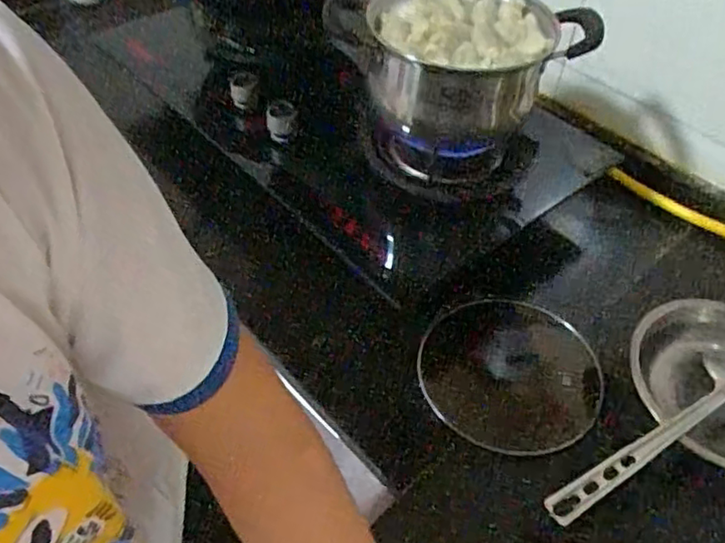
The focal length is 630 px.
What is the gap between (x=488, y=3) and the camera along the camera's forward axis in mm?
757

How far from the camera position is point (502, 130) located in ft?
2.40

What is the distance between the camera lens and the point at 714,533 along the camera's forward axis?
597 millimetres

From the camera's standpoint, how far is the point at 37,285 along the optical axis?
0.24 metres

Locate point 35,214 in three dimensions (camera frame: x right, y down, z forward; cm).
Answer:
(-12.1, -2.1, 22.9)

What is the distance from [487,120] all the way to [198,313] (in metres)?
0.49

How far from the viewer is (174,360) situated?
1.053 feet

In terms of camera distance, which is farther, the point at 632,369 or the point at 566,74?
the point at 566,74

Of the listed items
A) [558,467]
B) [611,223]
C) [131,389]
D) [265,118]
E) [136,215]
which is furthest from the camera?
[611,223]

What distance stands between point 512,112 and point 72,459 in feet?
1.93

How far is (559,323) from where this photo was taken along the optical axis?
0.77m

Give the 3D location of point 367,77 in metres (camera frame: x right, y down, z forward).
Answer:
(0.006, -0.229, 0.742)

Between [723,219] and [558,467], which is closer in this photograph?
[558,467]

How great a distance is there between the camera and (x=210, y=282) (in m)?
0.34

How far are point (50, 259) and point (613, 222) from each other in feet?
2.79

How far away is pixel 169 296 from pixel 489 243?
60.5 centimetres

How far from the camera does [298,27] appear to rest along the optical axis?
772 millimetres

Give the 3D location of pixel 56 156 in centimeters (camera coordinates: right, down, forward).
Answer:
(-11.5, -4.3, 23.2)

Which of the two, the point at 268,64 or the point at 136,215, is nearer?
the point at 136,215

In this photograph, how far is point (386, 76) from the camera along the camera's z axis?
71.9cm

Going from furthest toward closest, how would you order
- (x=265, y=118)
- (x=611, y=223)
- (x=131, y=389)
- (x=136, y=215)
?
(x=611, y=223)
(x=265, y=118)
(x=131, y=389)
(x=136, y=215)

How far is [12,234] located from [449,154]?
1.980ft

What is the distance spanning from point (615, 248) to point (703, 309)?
0.755ft
